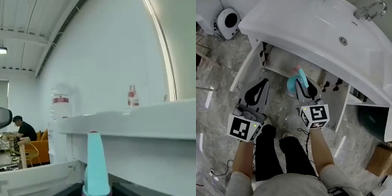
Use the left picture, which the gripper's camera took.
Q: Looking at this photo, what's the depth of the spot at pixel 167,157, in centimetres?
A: 13.1 centimetres
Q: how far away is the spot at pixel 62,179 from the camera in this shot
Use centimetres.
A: 27.2 centimetres
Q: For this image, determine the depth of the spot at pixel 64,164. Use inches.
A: 11.4 inches
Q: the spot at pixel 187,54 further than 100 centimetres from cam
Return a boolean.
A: False
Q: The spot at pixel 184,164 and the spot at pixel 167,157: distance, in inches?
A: 1.1 inches
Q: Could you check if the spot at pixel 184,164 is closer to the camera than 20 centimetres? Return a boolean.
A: True
